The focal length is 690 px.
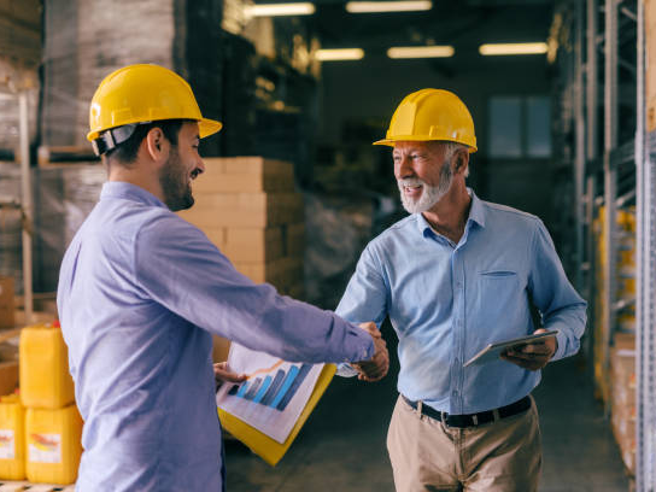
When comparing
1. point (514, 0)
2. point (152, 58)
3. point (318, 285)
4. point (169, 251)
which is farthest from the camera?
point (514, 0)

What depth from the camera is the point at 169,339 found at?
1799mm

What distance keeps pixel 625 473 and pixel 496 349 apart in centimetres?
373

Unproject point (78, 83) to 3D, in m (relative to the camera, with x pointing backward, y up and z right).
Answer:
(-5.73, 1.34, -2.06)

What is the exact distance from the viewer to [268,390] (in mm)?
2244

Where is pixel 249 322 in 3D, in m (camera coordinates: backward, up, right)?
(-1.71, -0.19, -0.20)

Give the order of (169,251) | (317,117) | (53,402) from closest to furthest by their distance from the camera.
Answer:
(169,251)
(53,402)
(317,117)

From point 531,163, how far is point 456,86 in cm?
296

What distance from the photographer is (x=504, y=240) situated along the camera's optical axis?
2.58 meters

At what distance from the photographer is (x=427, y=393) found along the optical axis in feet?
8.29

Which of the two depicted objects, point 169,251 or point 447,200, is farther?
point 447,200

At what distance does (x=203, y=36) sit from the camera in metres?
6.12

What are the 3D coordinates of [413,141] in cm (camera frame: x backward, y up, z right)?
(-265, 40, 33)

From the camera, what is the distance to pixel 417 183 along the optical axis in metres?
2.61

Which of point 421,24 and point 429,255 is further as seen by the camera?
point 421,24

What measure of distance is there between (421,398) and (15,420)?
322cm

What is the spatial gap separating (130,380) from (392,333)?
8704 millimetres

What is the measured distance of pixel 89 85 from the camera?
5.69 metres

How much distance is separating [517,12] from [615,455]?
13846 millimetres

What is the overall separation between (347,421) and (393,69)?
14666 mm

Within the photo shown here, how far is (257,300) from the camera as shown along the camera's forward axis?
1.73 m

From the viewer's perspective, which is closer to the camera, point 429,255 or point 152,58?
point 429,255

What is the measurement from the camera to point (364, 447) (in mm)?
5813
